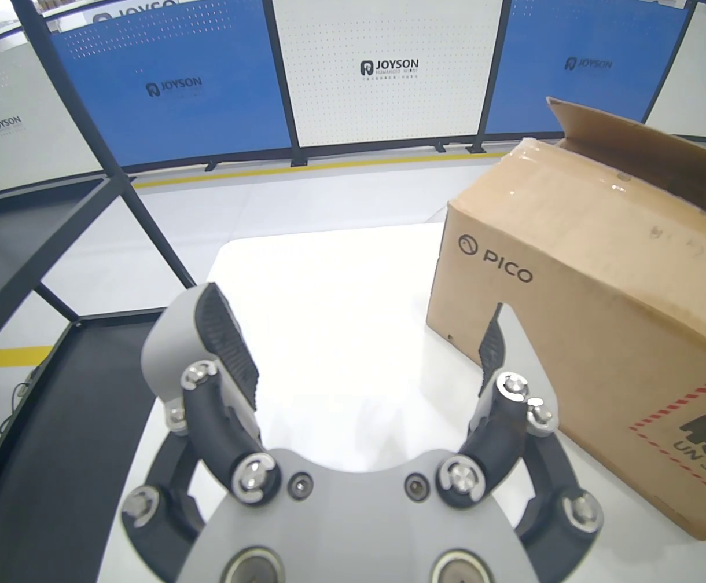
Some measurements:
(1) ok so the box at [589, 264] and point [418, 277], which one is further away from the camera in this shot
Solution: Of the two, the box at [589, 264] and point [418, 277], the farther is point [418, 277].
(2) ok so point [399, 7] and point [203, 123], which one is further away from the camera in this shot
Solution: Of the two, point [399, 7] and point [203, 123], the farther is point [203, 123].
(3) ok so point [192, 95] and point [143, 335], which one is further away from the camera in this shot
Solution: Of the two, point [192, 95] and point [143, 335], the farther is point [192, 95].
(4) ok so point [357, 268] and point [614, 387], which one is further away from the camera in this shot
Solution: Of the two, point [357, 268] and point [614, 387], the farther is point [357, 268].
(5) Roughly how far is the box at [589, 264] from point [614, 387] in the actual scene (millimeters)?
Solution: Measured in 3D, the distance from the box at [589, 264] to point [614, 387] is 92 mm.
